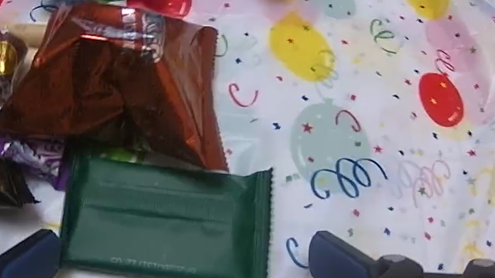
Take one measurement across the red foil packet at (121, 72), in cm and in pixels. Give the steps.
Actual size: about 6.0 cm
Edge pixels: (109, 145), (132, 8)
Apparent size = sqrt((132 - 109)^2 + (145 - 8)^2) = 139 px
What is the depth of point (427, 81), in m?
0.227
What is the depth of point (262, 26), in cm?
23.8
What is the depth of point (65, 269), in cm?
15.8
